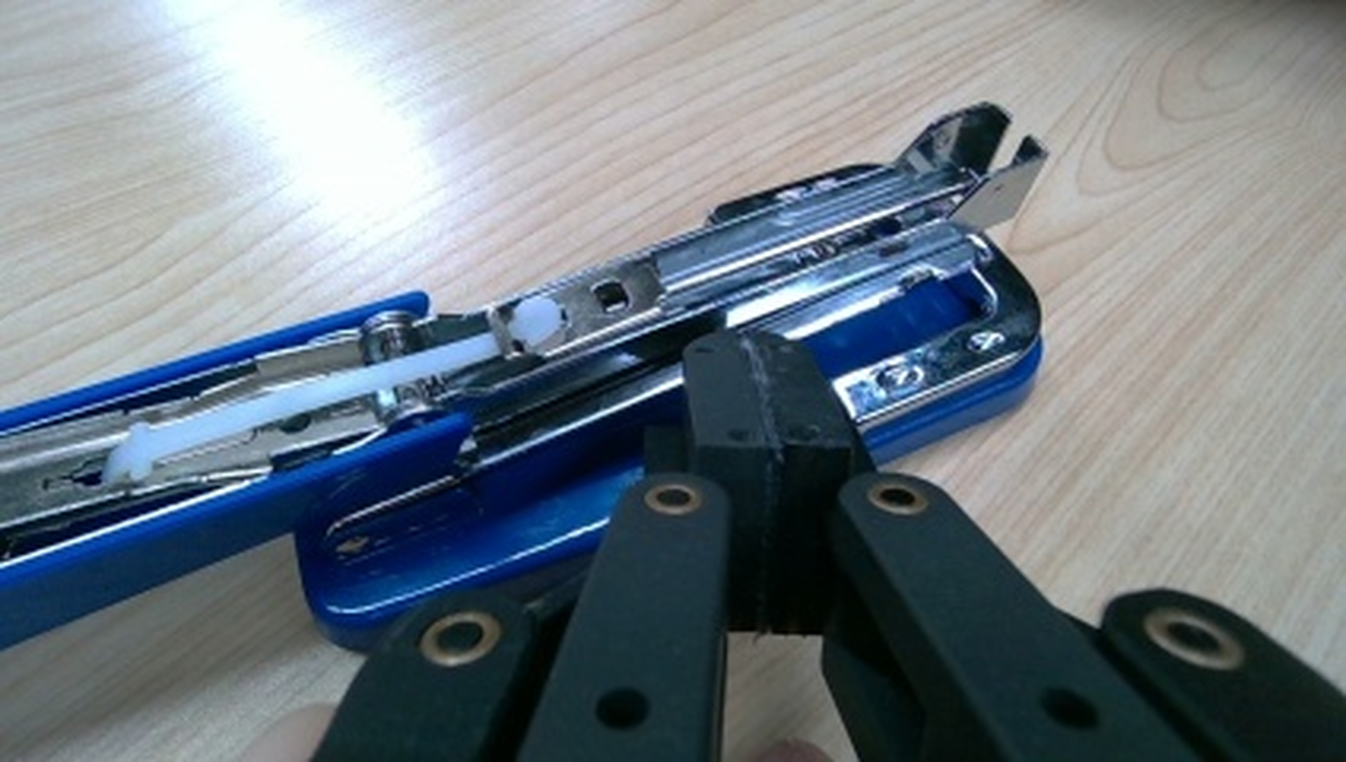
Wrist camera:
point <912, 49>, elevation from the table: 0.0 centimeters.
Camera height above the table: 11.1 centimeters.
